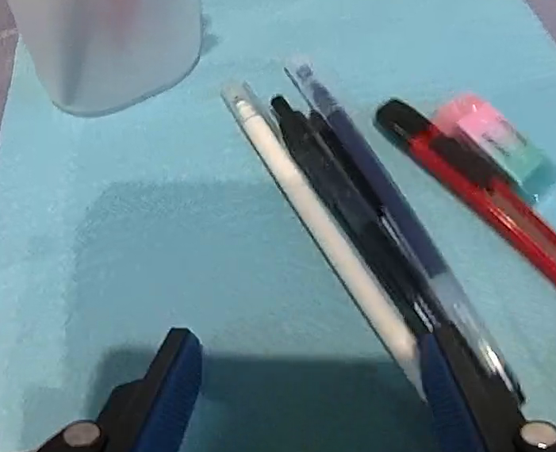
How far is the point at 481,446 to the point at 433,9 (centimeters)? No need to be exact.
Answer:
Close to 19cm.
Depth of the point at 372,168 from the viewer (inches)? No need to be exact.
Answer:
That's 6in.
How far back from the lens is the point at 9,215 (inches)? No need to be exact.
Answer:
Maybe 6in.
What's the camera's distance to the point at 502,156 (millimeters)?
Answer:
Approximately 151mm.
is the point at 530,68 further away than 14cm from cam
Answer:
Yes
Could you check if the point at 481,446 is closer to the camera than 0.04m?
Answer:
No
